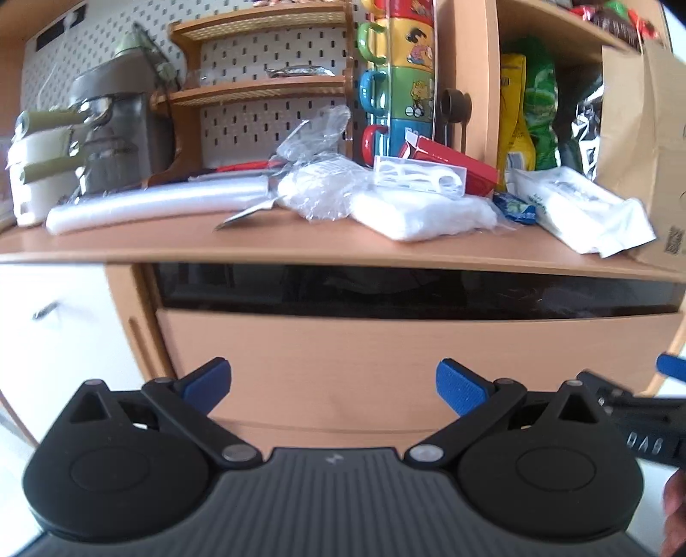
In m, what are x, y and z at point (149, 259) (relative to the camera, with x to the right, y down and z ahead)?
(-0.159, -0.021, 0.240)

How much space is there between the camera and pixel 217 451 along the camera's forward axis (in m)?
0.059

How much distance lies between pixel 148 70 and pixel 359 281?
1.453 feet

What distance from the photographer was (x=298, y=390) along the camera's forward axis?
320mm

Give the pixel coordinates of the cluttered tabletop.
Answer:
(299, 248)

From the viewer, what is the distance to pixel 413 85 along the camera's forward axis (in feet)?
1.116

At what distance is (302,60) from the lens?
44.7 cm

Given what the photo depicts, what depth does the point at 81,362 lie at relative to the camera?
31.5cm

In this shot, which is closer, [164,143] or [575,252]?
[575,252]

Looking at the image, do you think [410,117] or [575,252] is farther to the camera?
[410,117]

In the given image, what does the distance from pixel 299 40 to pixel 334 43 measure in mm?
61

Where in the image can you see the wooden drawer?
(386, 355)

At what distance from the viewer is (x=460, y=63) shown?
0.306 m

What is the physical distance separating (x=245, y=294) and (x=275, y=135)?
1.156 feet

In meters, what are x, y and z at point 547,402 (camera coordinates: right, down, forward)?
(0.065, 0.036, 0.075)

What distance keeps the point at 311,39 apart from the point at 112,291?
49.4cm

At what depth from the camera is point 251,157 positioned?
525 mm

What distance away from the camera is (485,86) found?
266mm

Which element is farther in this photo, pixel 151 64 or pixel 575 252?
pixel 151 64
